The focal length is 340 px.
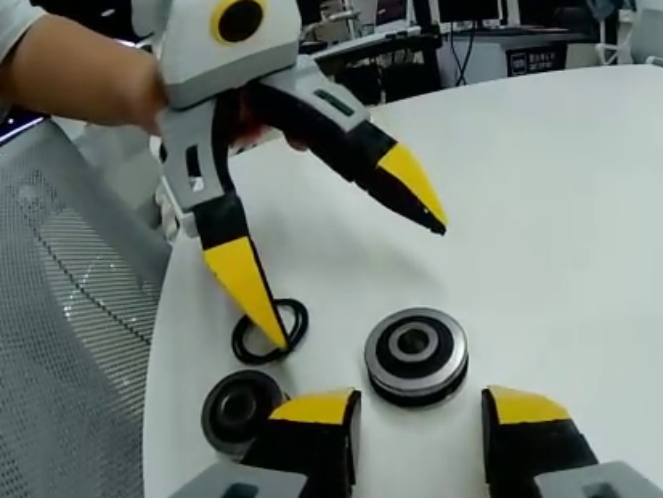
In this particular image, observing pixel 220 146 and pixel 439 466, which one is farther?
pixel 220 146

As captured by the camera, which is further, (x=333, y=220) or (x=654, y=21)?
(x=654, y=21)

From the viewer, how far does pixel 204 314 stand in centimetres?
21.9

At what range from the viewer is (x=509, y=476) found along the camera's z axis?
0.052 m

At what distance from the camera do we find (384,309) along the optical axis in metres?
0.176

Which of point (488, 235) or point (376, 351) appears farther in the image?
point (488, 235)

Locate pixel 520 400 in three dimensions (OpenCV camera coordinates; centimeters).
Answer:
(5.1, 4.4, 7.8)

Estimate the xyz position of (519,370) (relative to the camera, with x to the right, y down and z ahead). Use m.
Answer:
(0.077, 0.053, 0.122)

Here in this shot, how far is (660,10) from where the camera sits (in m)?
0.872

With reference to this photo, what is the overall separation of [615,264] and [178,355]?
266 millimetres

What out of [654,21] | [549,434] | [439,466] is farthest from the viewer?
[654,21]

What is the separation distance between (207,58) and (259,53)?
0.093 feet

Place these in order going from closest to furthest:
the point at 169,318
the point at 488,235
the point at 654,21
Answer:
the point at 488,235 < the point at 169,318 < the point at 654,21

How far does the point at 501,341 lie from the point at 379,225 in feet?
0.416

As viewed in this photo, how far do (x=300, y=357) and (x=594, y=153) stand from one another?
30.5 cm

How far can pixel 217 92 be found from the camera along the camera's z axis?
0.518 ft

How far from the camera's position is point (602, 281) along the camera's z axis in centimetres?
13.6

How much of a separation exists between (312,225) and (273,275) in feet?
0.187

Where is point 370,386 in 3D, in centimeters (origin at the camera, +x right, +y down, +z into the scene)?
(1.5, 6.1, 14.2)

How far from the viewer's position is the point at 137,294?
11.92 inches

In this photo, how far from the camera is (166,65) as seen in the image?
0.128m

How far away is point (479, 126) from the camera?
1.150 ft

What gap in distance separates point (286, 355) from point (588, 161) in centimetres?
28.6
